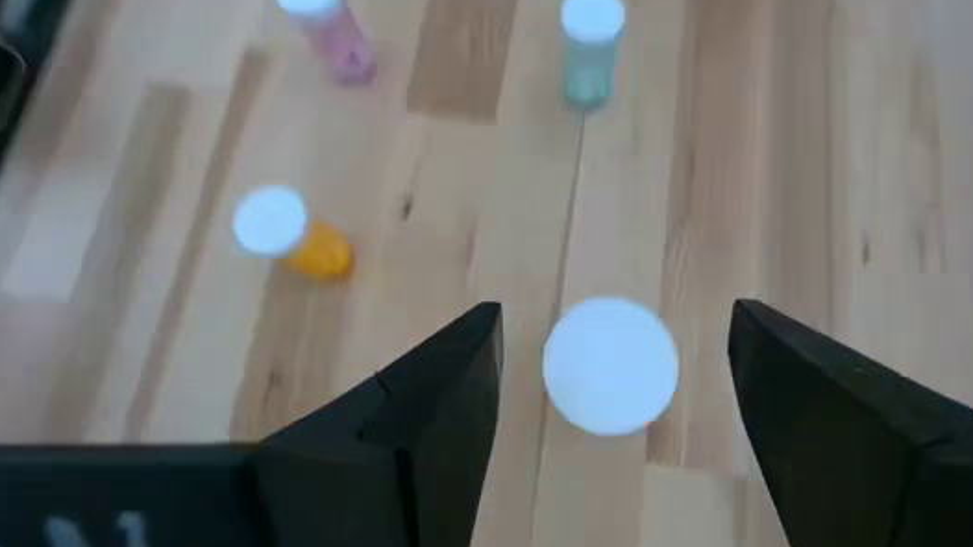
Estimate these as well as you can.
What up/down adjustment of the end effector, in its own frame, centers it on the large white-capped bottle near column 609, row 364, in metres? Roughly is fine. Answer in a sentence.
For the arm to point straight at the large white-capped bottle near column 609, row 364, its up/down shift in gripper coordinates is 0.06 m down.
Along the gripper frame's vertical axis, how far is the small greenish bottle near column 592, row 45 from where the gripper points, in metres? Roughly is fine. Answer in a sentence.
The gripper's vertical error to the small greenish bottle near column 592, row 45, expressed in its own frame, is 0.04 m up.
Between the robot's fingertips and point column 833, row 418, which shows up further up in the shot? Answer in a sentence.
In the shot, the robot's fingertips appear further up.
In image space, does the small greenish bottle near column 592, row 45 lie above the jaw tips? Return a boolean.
True.
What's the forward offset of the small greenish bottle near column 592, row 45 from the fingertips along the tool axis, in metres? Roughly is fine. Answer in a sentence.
Depth-wise, along the approach, the small greenish bottle near column 592, row 45 lies in front of the fingers by 0.16 m.
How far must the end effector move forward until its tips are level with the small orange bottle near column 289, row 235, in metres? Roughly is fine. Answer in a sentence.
The fingertips would come level with the small orange bottle near column 289, row 235 after a forward move of 0.10 m.
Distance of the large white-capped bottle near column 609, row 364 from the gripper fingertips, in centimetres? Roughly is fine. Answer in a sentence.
The Euclidean distance from the gripper fingertips to the large white-capped bottle near column 609, row 364 is 9 cm.
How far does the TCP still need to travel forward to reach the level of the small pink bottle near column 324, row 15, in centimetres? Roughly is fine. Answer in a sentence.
The along-axis distance from the fingertips to the small pink bottle near column 324, row 15 works out to 16 cm.
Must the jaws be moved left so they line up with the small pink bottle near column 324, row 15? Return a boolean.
true
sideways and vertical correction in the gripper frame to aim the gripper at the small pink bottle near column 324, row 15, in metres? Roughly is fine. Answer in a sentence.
The in-plane displacement from the gripper axis to the small pink bottle near column 324, row 15 amounts to 0.11 m left and 0.05 m up.
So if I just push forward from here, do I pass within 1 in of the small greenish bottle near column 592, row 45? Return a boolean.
false
